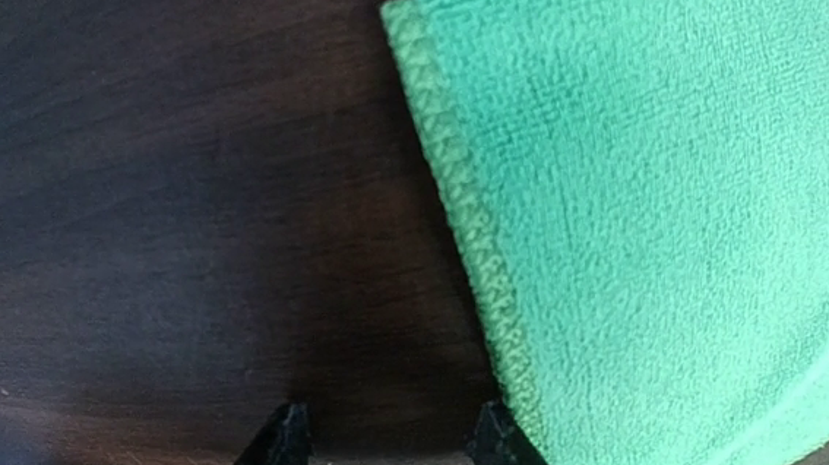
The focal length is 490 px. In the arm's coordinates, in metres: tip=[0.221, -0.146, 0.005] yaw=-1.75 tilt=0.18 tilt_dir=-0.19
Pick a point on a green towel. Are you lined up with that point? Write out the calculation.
Green towel: pixel (623, 85)
Spot straight below the gripper: (391, 427)
Offset right in the picture ~ 0.034 m
Offset up in the picture ~ 0.071 m
Picture right, in the arm's axes = (cos(yaw), sin(yaw)) = (cos(-1.75), sin(-1.75)) = (-0.178, -0.984)
Picture up, in the arm's axes = (-sin(yaw), cos(yaw)) = (0.984, -0.178)
Move = offset right * picture right + offset up * picture up = 0.034 * (-0.178, -0.984) + 0.071 * (0.984, -0.178) = (0.064, -0.046) m
New position = tip + move = (0.221, -0.146) + (0.064, -0.046) = (0.285, -0.192) m
Length of the move = sqrt(0.064**2 + (-0.046)**2) = 0.079 m
Lined up (within 0.02 m)? 0.079 >= 0.02, so no
